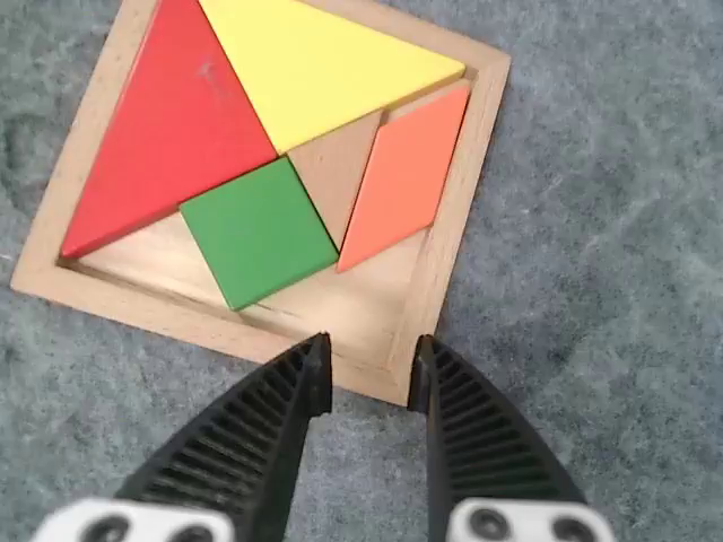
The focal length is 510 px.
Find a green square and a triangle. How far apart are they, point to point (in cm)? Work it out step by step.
Green square: pixel (257, 228), depth ≈ 16.0 cm
Triangle: pixel (314, 70), depth ≈ 16.7 cm
Gap across the image ≈ 5.5 cm
Depth gap = 16.7 - 16.0 = 0.7 cm
Total distance = √(gap across the image² + depth gap²) = √(5.5² + 0.7²) = 5.5 cm
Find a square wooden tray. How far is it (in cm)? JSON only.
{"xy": [375, 309], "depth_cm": 16.5}
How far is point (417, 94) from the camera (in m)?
0.173
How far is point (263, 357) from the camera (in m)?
0.158
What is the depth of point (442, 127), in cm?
17.1
